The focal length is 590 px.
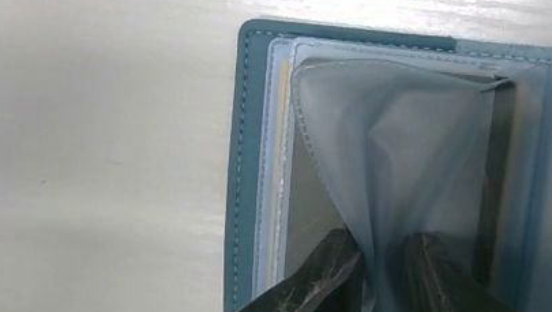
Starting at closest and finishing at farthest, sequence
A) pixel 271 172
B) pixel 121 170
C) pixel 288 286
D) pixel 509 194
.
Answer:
1. pixel 288 286
2. pixel 509 194
3. pixel 271 172
4. pixel 121 170

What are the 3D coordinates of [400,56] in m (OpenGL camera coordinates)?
(0.032, 0.025, -0.148)

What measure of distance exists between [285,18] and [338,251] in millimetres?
70

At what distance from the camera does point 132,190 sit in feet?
0.62

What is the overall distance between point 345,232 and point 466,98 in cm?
4.4

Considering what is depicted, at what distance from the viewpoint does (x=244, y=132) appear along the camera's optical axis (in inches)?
6.76

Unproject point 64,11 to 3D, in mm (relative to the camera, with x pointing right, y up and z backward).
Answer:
(-61, 42, -189)

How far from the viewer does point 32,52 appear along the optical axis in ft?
0.64

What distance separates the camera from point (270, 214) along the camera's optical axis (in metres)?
0.17

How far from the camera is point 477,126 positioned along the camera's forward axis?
0.14 meters

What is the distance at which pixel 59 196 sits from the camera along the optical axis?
20.0 centimetres

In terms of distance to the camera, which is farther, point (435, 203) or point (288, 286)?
point (435, 203)

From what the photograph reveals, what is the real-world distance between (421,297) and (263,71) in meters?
0.09

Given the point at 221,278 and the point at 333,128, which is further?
the point at 221,278

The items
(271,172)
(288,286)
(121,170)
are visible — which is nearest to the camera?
(288,286)

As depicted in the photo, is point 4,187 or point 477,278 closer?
point 477,278

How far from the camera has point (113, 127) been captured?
189 millimetres

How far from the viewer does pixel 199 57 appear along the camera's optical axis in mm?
175

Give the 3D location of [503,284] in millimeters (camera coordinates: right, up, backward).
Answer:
(57, -32, -139)

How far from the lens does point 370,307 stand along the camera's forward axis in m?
0.15

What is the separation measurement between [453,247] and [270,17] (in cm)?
7.9

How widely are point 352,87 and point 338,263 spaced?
4.9 centimetres
